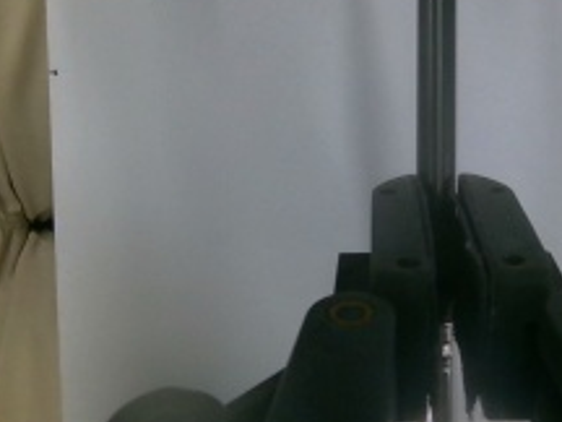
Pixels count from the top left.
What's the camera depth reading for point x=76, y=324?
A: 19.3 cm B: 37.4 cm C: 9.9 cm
A: 19.3 cm
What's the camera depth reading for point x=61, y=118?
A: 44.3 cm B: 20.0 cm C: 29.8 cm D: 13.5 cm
B: 20.0 cm
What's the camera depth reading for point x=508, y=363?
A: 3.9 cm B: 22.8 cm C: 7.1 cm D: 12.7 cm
C: 7.1 cm
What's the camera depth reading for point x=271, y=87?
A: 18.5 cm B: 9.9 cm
A: 18.5 cm
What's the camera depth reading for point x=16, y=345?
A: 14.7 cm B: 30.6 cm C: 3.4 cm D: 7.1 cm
B: 30.6 cm
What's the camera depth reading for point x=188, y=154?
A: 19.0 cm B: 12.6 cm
A: 19.0 cm
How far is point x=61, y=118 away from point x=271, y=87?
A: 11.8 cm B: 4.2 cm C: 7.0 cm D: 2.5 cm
C: 7.0 cm
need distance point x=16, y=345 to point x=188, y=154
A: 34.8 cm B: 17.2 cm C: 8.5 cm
B: 17.2 cm
